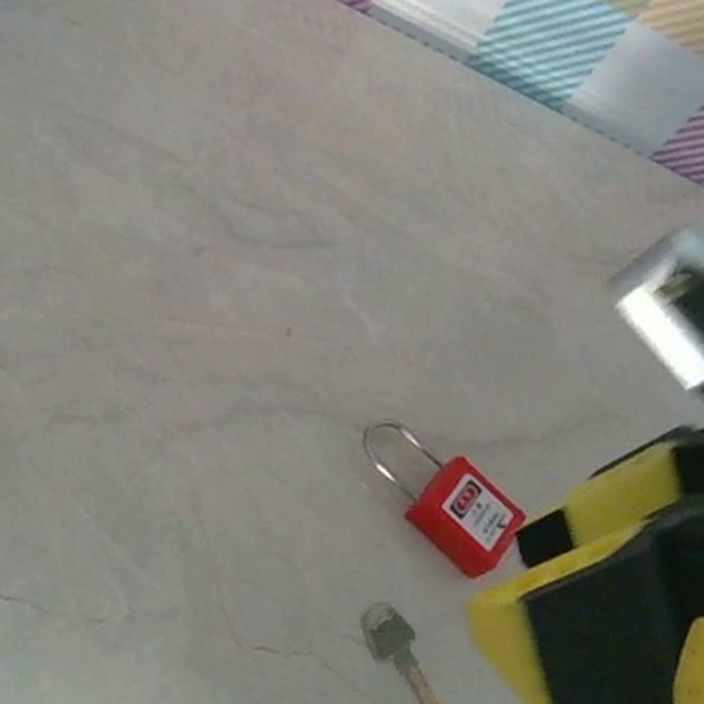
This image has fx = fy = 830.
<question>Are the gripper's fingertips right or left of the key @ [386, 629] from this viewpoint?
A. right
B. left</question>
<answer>B.</answer>
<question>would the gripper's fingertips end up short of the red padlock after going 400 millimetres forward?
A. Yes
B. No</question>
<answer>B.</answer>
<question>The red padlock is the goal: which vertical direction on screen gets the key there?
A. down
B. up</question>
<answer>B.</answer>
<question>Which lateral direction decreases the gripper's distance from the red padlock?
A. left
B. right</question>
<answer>B.</answer>
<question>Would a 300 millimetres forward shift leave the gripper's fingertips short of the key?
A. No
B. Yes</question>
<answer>A.</answer>
